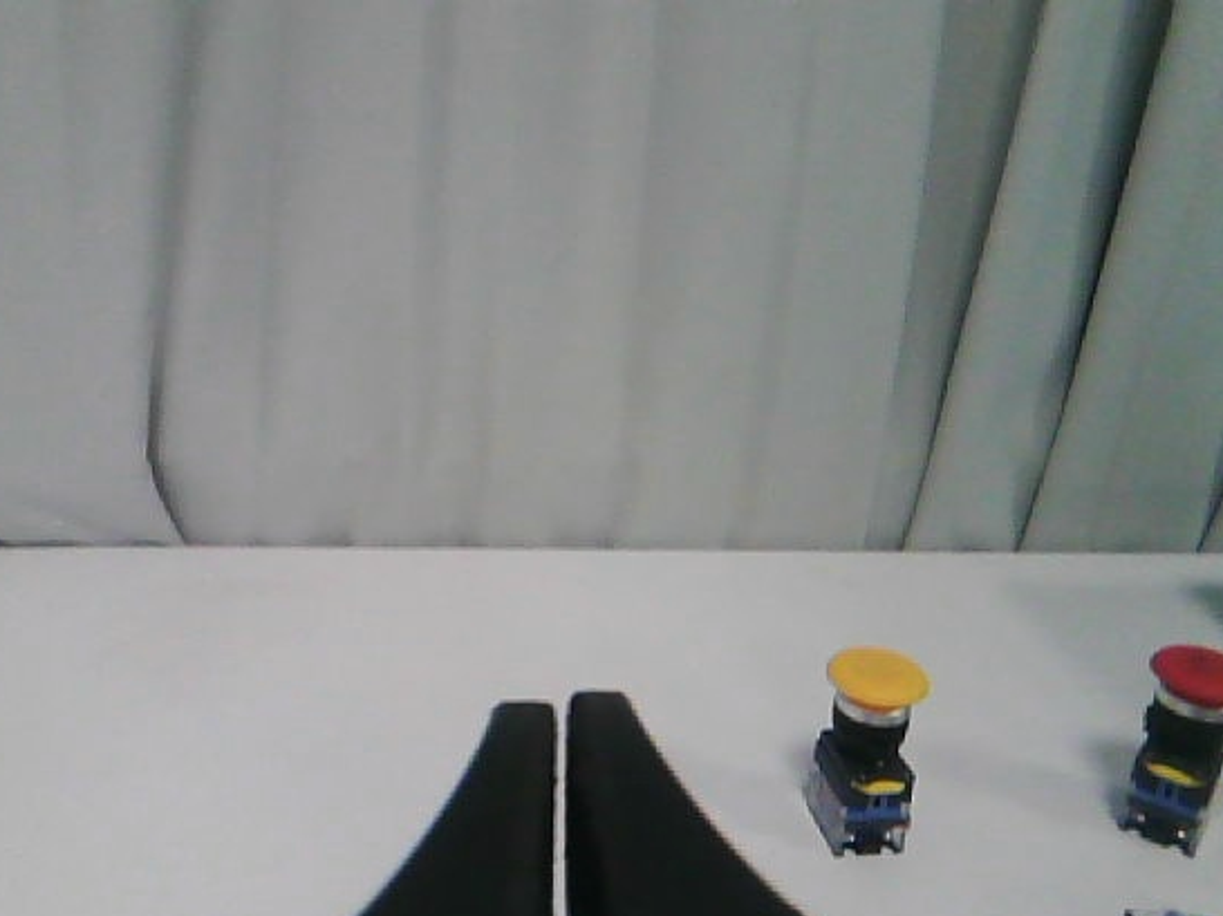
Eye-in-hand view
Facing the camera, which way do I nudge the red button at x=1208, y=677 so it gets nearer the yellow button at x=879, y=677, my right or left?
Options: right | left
right
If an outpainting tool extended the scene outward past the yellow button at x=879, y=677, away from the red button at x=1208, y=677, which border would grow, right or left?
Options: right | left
left
